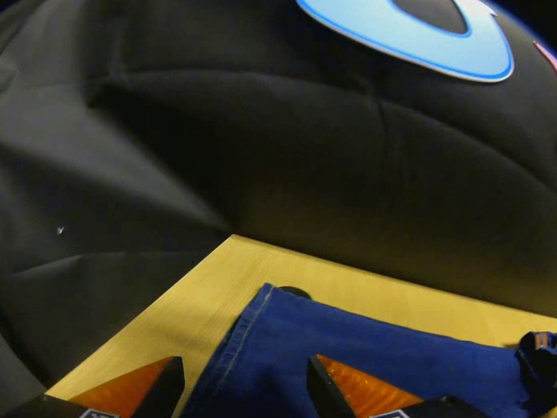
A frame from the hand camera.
Operator: Need depth of the spot at pixel 116,88 from the camera.
Robot: Approximately 313 mm
Operator: Which has the lower depth value, the spot at pixel 202,333 or the spot at pixel 119,151?
Robot: The spot at pixel 202,333
Operator: Find the distance between the spot at pixel 378,199 and the camera.
Robot: Approximately 329 mm
Operator: Estimate depth: the spot at pixel 462,289.
Robot: Approximately 356 mm
Operator: Would you say the spot at pixel 440,390 lies more than 80 mm from where the camera is?
Robot: Yes
Operator: Estimate the real-world distance between the spot at pixel 440,390 and the spot at pixel 119,151.
Robot: Approximately 570 mm
Operator: From the camera, how far is the spot at pixel 325,219?
Robot: Approximately 369 mm
Operator: How far is the spot at pixel 378,199 from the spot at pixel 325,219?
Robot: Approximately 84 mm
